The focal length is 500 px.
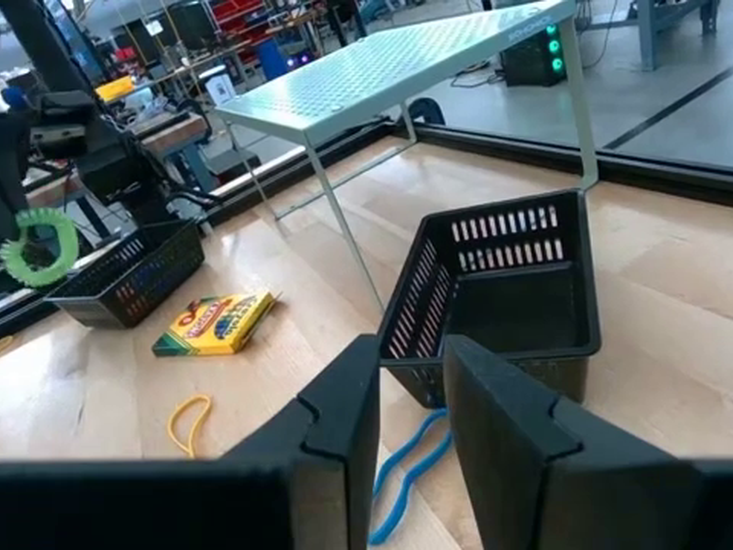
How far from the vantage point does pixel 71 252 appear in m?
0.326

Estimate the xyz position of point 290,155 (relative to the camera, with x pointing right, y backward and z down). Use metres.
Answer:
(-0.119, -0.786, -0.190)

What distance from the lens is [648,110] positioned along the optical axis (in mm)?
2503

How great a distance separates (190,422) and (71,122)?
1.297ft

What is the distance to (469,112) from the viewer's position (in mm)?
3323

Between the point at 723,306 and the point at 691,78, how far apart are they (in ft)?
9.953

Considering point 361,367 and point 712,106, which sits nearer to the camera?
point 361,367

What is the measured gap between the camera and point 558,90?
3.084 meters

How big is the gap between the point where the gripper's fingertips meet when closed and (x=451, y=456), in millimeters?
170

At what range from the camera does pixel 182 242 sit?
1.915ft

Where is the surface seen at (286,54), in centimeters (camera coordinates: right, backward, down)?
(-67.1, -414.2, -185.0)

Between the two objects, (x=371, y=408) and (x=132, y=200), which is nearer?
(x=371, y=408)

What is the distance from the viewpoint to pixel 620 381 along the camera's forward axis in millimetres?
258

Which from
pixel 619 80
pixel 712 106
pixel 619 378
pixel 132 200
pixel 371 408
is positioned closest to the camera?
pixel 371 408

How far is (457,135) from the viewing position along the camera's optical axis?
2.030 ft

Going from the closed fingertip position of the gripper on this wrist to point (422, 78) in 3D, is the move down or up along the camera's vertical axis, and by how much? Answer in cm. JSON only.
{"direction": "up", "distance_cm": 14.7}

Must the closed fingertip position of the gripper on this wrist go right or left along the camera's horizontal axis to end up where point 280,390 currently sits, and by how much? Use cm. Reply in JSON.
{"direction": "left", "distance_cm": 7.3}

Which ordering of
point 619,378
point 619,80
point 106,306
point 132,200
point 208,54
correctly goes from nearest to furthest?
point 619,378
point 106,306
point 132,200
point 619,80
point 208,54

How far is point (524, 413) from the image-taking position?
7.0cm

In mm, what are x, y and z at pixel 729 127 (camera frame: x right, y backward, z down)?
(1559, -2093, -633)

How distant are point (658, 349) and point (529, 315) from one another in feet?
0.257

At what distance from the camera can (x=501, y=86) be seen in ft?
11.809

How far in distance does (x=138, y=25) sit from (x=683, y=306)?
3.731 m

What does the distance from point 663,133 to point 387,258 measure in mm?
2339

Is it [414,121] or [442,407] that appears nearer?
[442,407]

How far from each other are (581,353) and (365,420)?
0.167m

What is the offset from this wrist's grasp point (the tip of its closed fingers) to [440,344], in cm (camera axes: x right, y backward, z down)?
(3.8, -22.0, 2.8)
